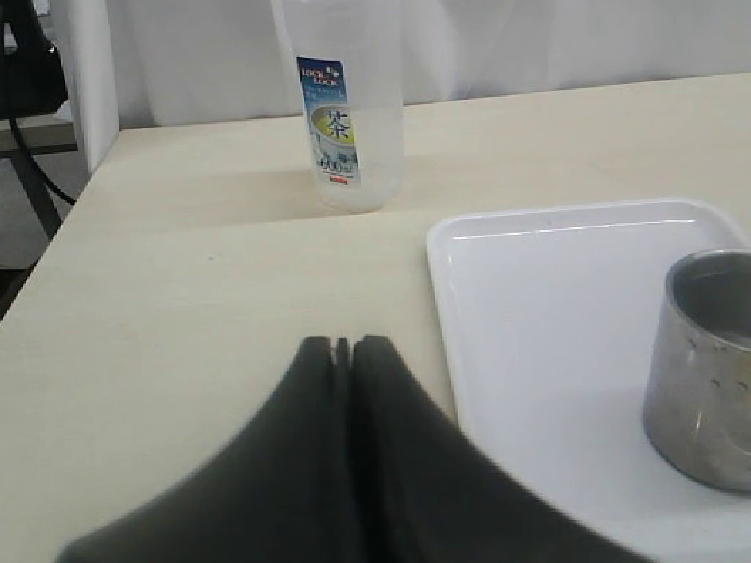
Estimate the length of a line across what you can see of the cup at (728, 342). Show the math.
Real span ≈ 10.3 cm
Edges: (728, 250), (728, 489)
Span in the image = 489 - 250 = 239 px
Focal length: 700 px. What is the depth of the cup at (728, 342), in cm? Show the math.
Distance = focal length × real span / span in the image = 700 × 10.3 / 239 = 30.2 cm
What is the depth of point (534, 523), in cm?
6.4
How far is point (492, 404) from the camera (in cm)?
35.3
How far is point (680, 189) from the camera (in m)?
0.51
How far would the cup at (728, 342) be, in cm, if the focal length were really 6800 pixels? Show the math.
Distance = focal length × real span / span in the image = 6800 × 10.3 / 239 = 293.1 cm
